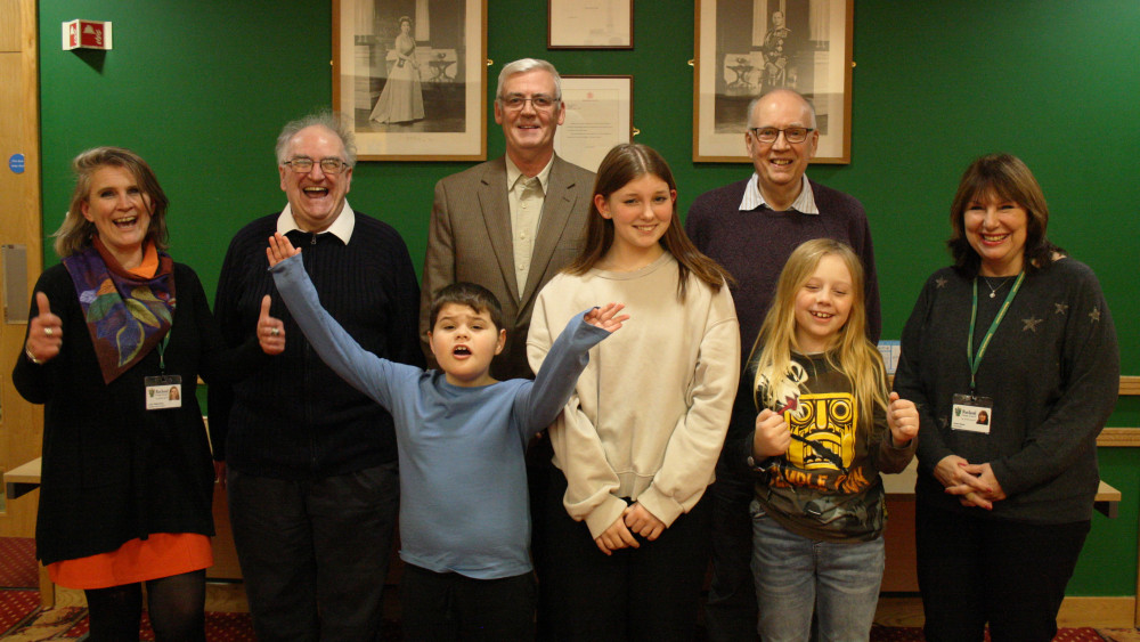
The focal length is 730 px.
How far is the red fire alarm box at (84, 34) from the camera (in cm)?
313.3
